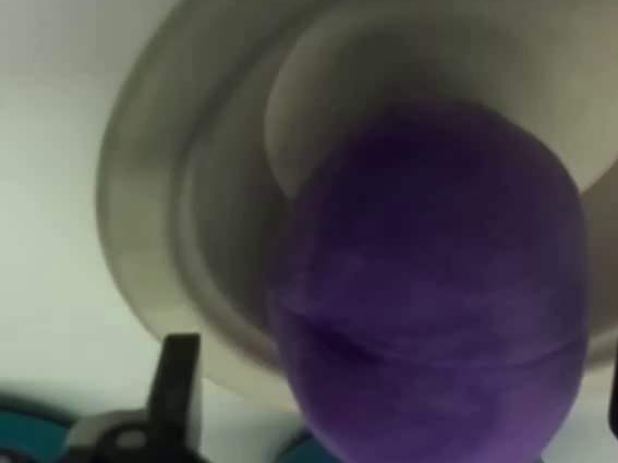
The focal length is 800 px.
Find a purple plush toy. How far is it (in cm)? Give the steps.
Pixel: (431, 267)
Opposite edges: (268, 301), (586, 301)
Span in pixels = 586 − 268 = 318 px
Physical span ≈ 6.1 cm
Depth = focal length × physical span ÷ span in pixels = 800 × 6.1 ÷ 318 = 15.3 cm
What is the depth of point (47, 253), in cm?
22.1
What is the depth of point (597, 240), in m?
0.207
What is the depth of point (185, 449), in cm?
11.5
